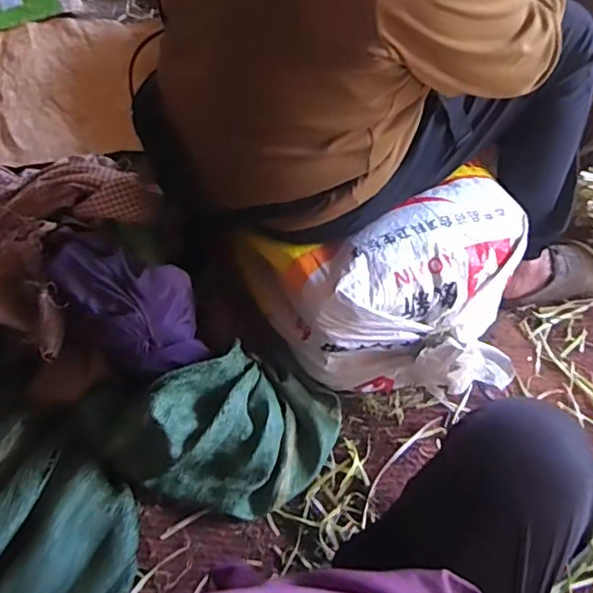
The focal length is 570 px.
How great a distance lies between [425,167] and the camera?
788mm

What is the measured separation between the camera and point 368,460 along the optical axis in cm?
86.3

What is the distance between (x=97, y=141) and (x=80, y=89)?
7.09 inches

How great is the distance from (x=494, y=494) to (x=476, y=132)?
0.55m

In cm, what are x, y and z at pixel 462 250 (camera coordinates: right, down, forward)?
(23.2, -6.5, 80.5)

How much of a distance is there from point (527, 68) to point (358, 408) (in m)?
0.53

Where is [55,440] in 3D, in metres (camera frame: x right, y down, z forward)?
(-0.337, 0.201, 0.804)

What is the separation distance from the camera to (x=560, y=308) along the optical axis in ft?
3.41

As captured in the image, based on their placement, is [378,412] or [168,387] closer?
[168,387]

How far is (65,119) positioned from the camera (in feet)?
4.34

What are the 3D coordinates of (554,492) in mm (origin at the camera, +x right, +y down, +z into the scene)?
(187, 142, 416)

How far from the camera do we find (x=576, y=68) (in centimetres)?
85.1

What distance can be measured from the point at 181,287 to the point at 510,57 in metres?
0.49

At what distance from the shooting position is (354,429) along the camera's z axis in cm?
89.4

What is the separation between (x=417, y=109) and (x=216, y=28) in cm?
26.0

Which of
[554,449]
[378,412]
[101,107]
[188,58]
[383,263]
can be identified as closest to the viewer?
[554,449]

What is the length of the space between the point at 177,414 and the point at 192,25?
476mm

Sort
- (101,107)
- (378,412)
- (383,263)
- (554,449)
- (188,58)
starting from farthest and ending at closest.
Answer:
(101,107), (378,412), (383,263), (188,58), (554,449)

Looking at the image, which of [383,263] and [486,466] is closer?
[486,466]

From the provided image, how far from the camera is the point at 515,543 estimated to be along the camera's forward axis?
16.12 inches

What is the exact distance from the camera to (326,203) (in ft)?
2.40

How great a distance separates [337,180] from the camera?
2.316ft

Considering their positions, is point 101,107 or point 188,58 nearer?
point 188,58
